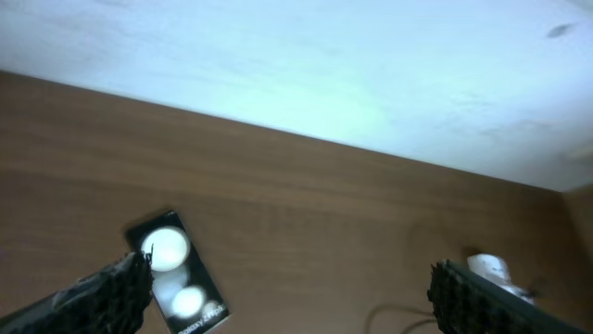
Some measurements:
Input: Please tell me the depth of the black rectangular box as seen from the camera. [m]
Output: 0.384 m.
